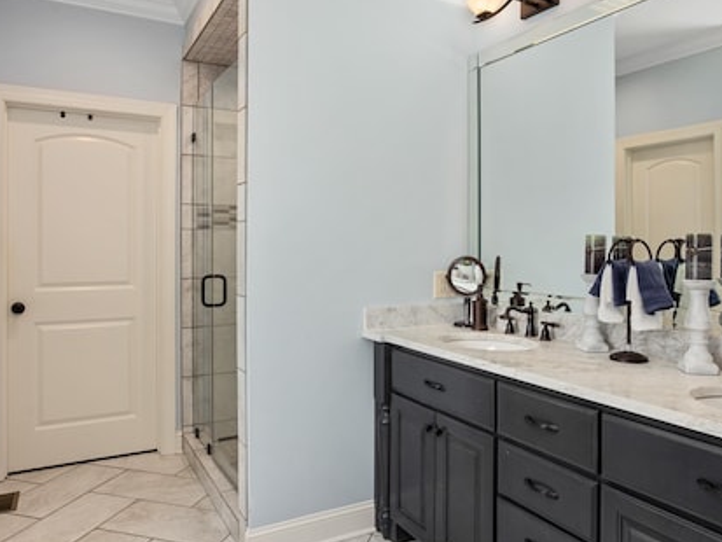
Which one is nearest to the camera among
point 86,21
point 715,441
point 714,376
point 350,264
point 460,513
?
point 715,441

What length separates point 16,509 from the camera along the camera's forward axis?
2.78 meters

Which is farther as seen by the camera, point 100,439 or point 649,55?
point 100,439

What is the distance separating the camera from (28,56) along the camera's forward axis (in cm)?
305

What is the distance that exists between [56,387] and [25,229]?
0.90m

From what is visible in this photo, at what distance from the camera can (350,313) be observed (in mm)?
2476

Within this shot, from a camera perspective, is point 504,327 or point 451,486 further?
point 504,327

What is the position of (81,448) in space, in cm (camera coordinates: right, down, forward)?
(-162, 102, 335)

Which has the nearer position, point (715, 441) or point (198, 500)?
point (715, 441)

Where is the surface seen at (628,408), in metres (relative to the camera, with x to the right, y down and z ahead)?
(0.67, 0.34, 1.42)

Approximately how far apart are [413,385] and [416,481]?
1.24 ft

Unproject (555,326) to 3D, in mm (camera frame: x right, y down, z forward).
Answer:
(802, 225, 2334)

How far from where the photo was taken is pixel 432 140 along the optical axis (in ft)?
8.71

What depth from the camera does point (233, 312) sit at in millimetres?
2715

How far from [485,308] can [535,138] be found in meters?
0.79

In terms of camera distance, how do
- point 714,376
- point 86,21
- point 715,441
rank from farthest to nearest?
1. point 86,21
2. point 714,376
3. point 715,441

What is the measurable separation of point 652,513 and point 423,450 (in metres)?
0.97

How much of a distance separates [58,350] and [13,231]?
2.32ft

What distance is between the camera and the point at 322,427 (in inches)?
95.9

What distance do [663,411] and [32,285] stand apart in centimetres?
316

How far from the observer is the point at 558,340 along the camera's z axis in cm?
234

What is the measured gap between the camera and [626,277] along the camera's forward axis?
1.89m

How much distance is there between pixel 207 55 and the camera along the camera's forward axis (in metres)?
3.28
